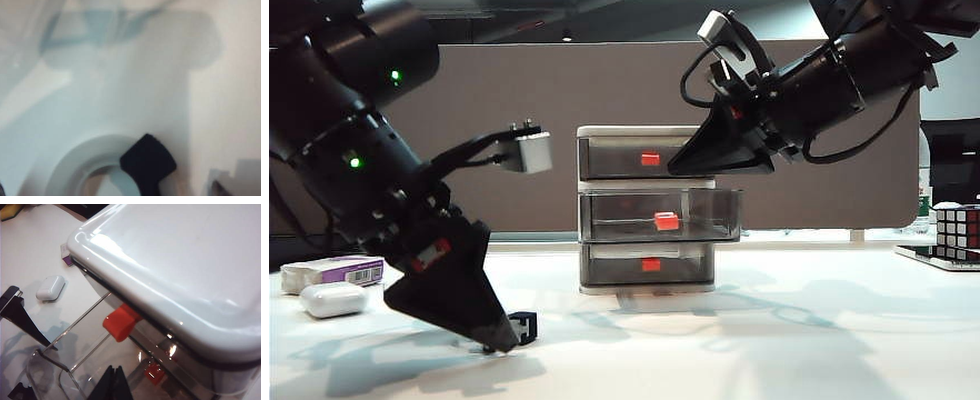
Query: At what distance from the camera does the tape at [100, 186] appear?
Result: Depth: 11.1cm.
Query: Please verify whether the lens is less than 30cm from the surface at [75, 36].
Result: Yes
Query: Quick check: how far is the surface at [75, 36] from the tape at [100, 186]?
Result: Roughly 6.9cm.
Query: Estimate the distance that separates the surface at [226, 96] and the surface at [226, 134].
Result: 1.7cm or so.
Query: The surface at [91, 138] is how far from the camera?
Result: 11.5cm or so.
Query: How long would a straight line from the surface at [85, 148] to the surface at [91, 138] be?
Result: roughly 0.5cm
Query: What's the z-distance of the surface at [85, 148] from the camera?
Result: Estimated at 11.4cm.
